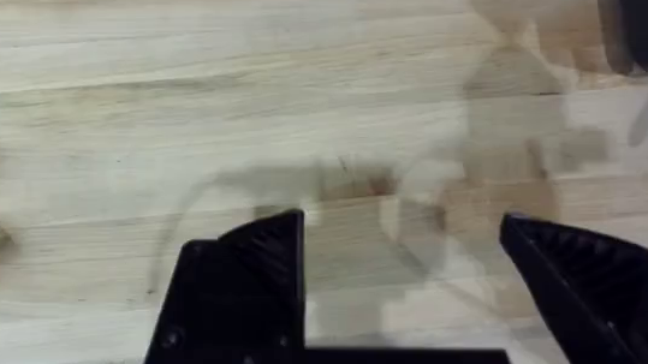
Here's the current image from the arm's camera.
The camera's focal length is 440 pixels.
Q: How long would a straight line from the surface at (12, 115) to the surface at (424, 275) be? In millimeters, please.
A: 446
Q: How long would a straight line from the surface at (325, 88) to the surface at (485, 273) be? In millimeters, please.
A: 250
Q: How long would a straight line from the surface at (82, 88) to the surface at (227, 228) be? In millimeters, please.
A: 206
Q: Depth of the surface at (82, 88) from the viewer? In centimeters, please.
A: 43.8
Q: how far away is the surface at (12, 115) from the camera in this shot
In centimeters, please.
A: 43.0
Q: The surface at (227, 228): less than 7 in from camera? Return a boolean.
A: false
